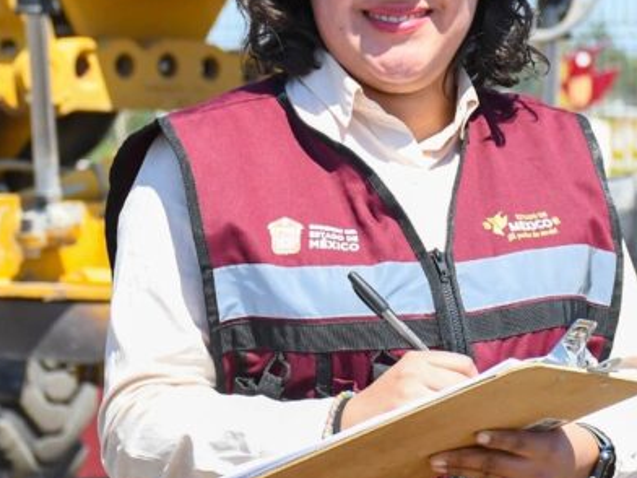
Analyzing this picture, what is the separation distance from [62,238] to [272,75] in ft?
9.76

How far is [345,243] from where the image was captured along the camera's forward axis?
2232 millimetres

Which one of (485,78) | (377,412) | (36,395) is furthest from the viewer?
(36,395)

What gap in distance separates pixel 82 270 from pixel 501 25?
3.01m

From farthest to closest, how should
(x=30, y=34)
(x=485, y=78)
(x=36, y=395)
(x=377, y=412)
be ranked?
(x=36, y=395) > (x=30, y=34) > (x=485, y=78) > (x=377, y=412)

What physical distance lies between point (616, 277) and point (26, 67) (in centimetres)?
341

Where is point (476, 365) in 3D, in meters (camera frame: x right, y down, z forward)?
(0.17, 0.13, 2.22)

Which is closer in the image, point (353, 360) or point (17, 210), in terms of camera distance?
point (353, 360)

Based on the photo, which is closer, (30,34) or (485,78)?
(485,78)

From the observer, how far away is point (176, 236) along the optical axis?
2.24 m

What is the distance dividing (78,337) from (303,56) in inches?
119

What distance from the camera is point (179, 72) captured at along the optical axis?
5893mm

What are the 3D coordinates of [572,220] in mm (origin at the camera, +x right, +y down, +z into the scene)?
(291, -21, 2367)

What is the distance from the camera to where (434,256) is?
226cm

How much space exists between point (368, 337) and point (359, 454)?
21 centimetres

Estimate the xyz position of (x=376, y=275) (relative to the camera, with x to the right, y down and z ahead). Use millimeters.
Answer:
(62, 39, 2222)

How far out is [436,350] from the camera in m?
2.19

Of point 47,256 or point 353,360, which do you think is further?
point 47,256

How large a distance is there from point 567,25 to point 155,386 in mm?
4073

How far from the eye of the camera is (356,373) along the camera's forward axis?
2.21 metres

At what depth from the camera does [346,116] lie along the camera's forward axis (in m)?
2.33

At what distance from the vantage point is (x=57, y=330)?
535 cm

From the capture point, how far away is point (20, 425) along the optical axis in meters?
6.52
